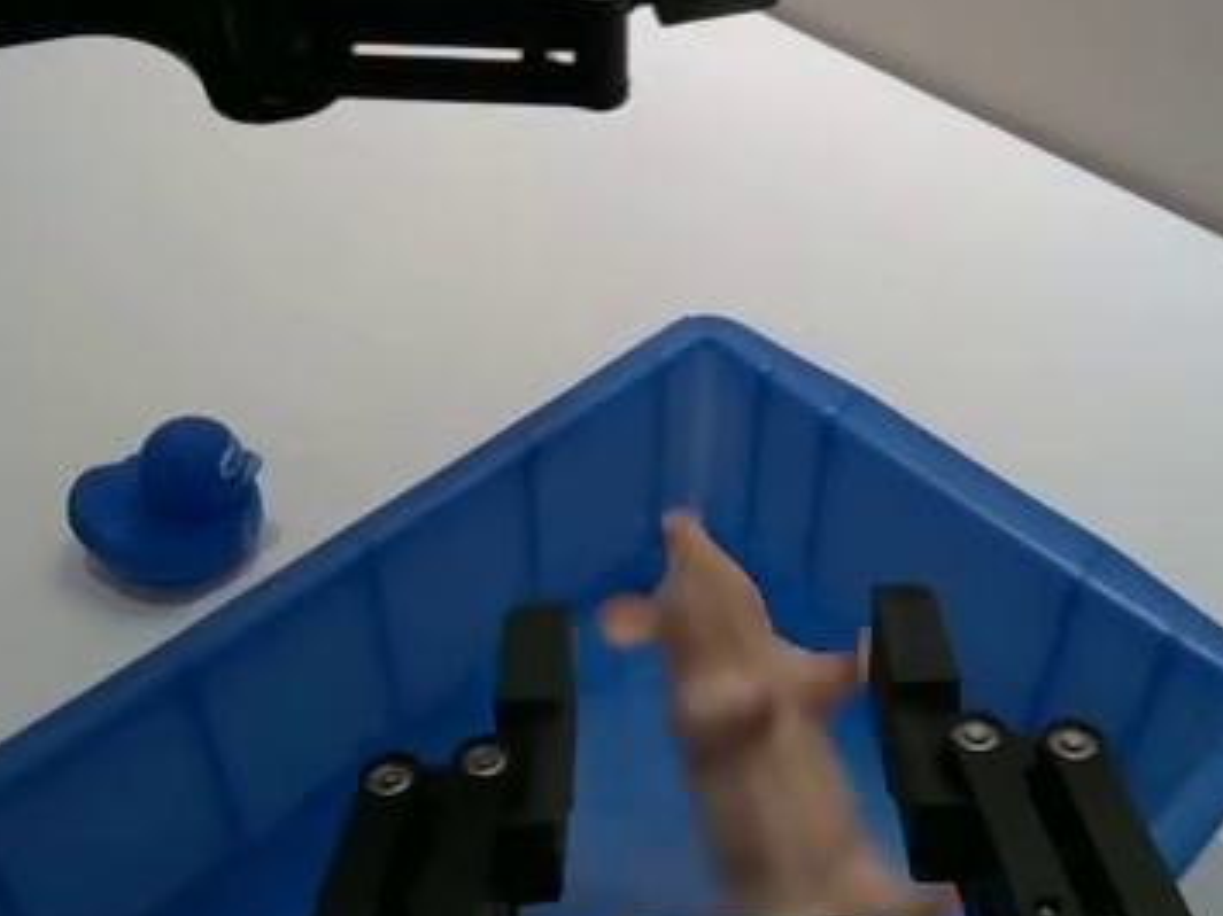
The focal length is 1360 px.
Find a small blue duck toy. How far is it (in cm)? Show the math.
Location: (163, 494)
Edges: (94, 564), (258, 462)
Size in pixels = √((258 - 94)² + (564 - 462)²) = 193 px
True size ≈ 5.2 cm
Distance = focal length · true size / size in pixels = 1360 · 5.2 / 193 = 36.6 cm
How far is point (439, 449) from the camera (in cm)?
43.8
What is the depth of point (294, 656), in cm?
30.4
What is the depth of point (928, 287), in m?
0.51
